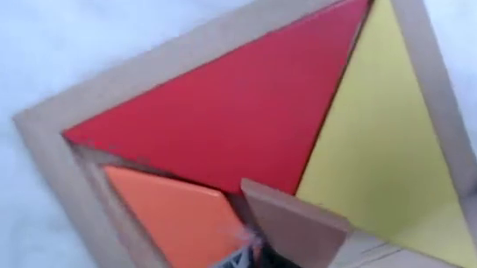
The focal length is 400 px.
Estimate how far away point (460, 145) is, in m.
0.12
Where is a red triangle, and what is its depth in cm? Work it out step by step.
Location: (232, 112)
Edge pixels: (216, 57), (280, 189)
Apparent span = √((280 - 216)² + (189 - 57)²) = 147 px
True span ≈ 4.2 cm
Depth = focal length × true span / apparent span = 400 × 4.2 / 147 = 11.4 cm
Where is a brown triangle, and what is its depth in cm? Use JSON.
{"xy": [295, 230], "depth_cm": 12.2}
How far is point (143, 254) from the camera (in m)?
0.13
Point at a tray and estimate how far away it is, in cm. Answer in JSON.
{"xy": [41, 130], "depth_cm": 11.3}
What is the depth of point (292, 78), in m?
0.11
